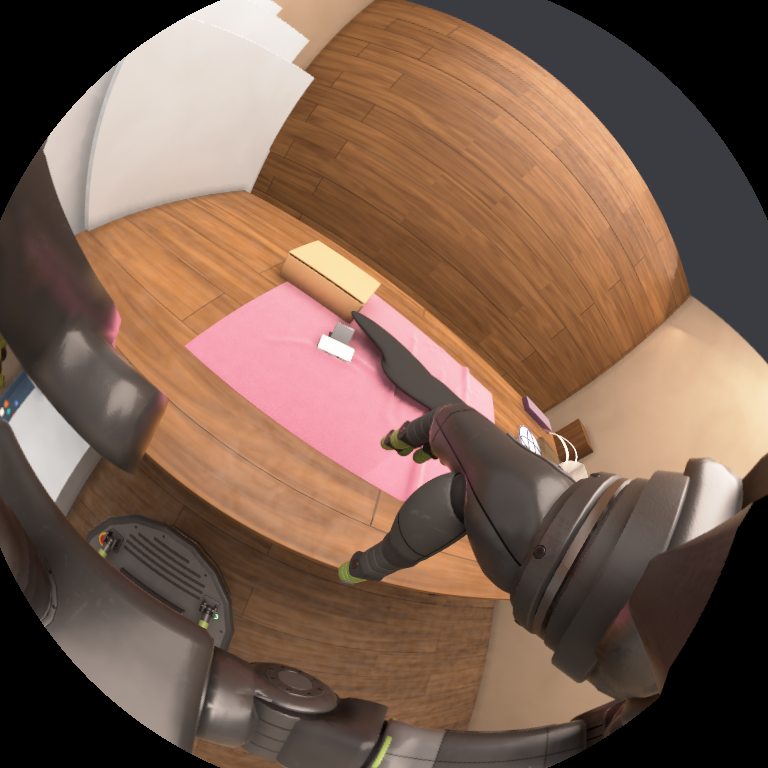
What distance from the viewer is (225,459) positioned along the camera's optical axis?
273 millimetres

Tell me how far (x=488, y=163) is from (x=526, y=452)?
153.5 centimetres

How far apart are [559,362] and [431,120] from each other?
1.786 metres

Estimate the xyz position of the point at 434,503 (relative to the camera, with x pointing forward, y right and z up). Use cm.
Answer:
(8.8, 1.9, -4.6)

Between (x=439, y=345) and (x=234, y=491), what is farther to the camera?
(x=439, y=345)

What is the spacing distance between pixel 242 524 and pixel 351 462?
0.196 m

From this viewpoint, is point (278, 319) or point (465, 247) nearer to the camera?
point (278, 319)

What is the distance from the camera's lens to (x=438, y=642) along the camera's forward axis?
805 mm

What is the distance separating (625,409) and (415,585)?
5.956 ft

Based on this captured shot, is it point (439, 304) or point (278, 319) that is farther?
point (439, 304)

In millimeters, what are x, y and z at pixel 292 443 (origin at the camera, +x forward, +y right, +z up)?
(347, -135, -88)

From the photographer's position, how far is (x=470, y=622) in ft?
3.153

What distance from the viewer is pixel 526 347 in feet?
5.079

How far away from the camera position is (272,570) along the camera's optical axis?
718mm

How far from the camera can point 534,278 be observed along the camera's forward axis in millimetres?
1244

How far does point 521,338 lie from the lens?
1518 mm

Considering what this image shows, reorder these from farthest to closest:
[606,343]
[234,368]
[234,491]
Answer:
[606,343]
[234,368]
[234,491]

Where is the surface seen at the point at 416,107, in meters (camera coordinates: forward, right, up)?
(0.748, 0.174, 1.482)

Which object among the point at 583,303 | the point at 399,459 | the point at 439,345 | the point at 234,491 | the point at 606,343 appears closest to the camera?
the point at 234,491

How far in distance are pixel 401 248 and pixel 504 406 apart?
106.6 centimetres

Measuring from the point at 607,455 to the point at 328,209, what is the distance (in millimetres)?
2363

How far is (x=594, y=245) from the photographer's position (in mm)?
971

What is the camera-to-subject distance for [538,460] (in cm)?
7.5
